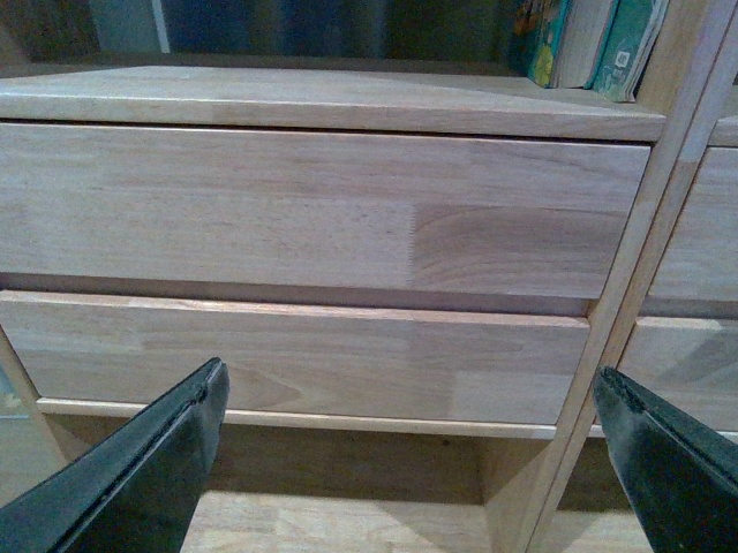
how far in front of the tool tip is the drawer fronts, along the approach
0.265 m
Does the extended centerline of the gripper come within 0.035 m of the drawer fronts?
no
